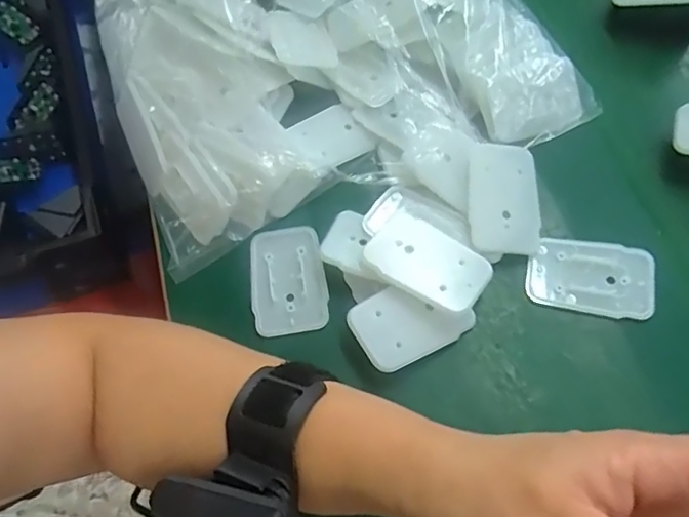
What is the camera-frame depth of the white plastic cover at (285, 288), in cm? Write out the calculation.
Edge pixels: (290, 227), (289, 334)
Actual span parallel to the image plane: about 6.4 cm
Span in pixels = sqrt((290 - 289)^2 + (334 - 227)^2) = 107 px
Focal length: about 580 px
Depth = focal length * actual span / span in pixels = 580 * 6.4 / 107 = 34.7 cm
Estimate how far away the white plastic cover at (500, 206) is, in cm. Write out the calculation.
Edge pixels: (505, 145), (503, 253)
Actual span parallel to the image plane: about 6.4 cm
Span in pixels = sqrt((505 - 503)^2 + (253 - 145)^2) = 108 px
Depth = focal length * actual span / span in pixels = 580 * 6.4 / 108 = 34.4 cm
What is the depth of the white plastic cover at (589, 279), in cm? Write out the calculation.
Edge pixels: (526, 272), (654, 285)
Actual span parallel to the image plane: about 7.5 cm
Span in pixels = sqrt((654 - 526)^2 + (285 - 272)^2) = 129 px
Depth = focal length * actual span / span in pixels = 580 * 7.5 / 129 = 33.7 cm
